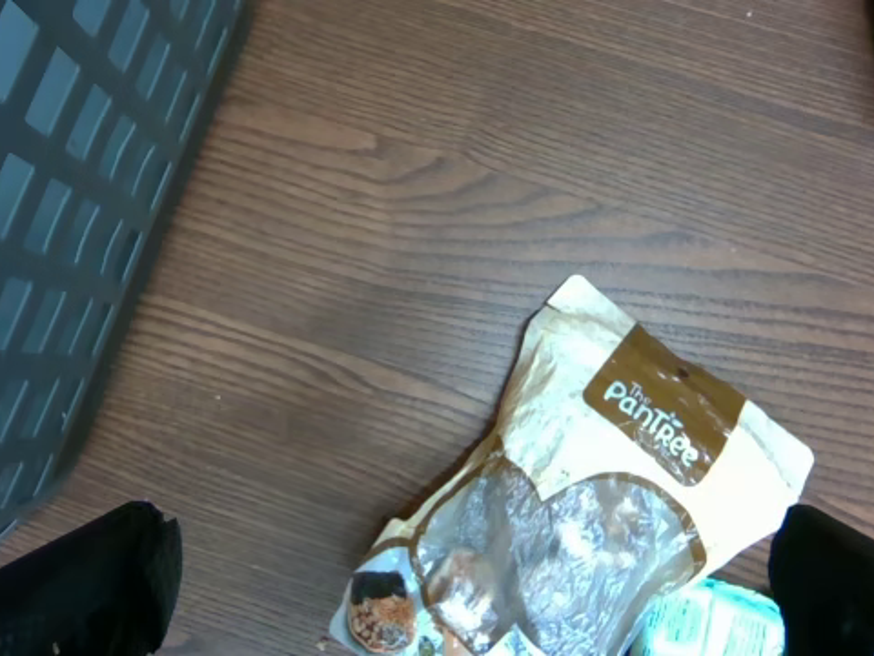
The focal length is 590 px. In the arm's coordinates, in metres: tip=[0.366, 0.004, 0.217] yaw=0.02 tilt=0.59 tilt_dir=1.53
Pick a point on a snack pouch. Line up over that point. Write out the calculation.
Snack pouch: at (632, 472)
Where the gripper would land: (433, 446)
Offset right in the picture ≈ 0.096 m
Offset up in the picture ≈ -0.009 m
Picture right, in the arm's axes = (cos(yaw), sin(yaw)) = (cos(0.02), sin(0.02)) = (1.000, 0.020)
Picture up, in the arm's axes = (-sin(yaw), cos(yaw)) = (-0.020, 1.000)
Move = offset right * picture right + offset up * picture up = 0.096 * (1.000, 0.020) + (-0.009) * (-0.020, 1.000) = (0.096, -0.007) m
Target = tip + move = (0.366, 0.004) + (0.096, -0.007) = (0.462, -0.003) m
Distance to move = sqrt(0.096^2 + (-0.007)^2) = 0.096 m
Lined up before moving (within 0.02 m)? 0.096 >= 0.02, so no
